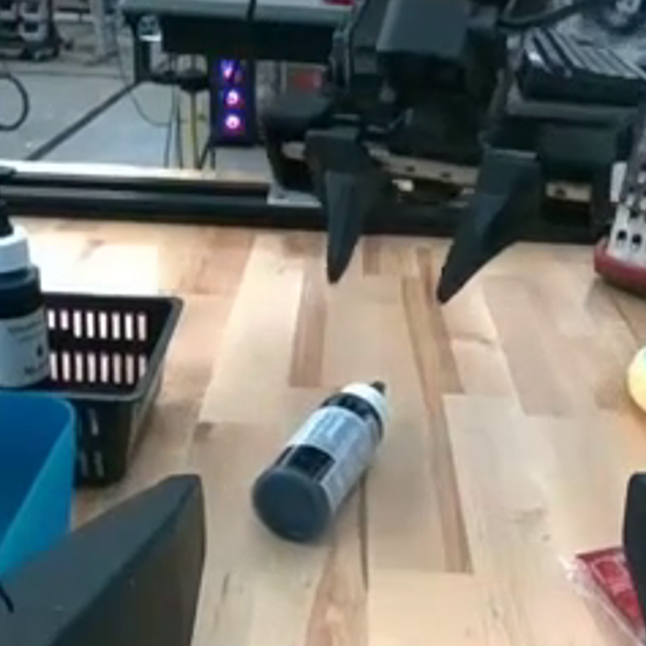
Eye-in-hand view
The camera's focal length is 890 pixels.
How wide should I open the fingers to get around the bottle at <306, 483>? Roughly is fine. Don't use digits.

Three centimetres

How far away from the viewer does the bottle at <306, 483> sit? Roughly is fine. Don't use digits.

Thirty-six centimetres

